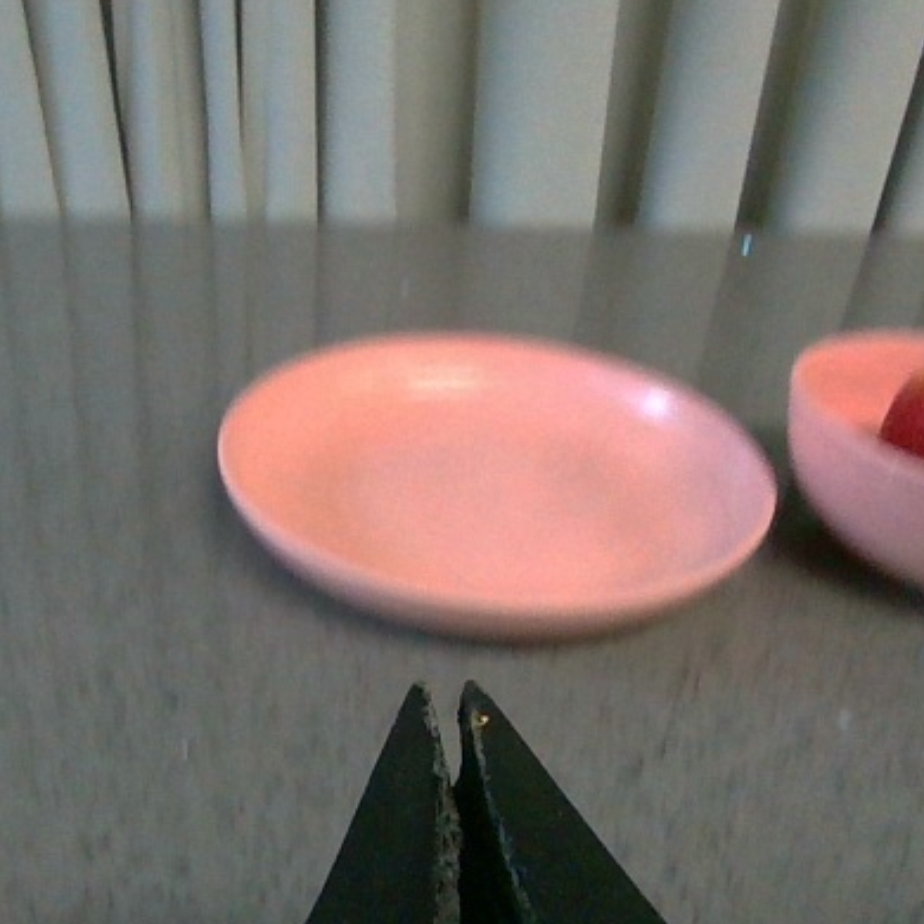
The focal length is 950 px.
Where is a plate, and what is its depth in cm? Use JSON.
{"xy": [479, 484], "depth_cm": 36.3}
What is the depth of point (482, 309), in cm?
56.2
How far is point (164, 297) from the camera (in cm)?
56.7
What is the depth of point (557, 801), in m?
0.080
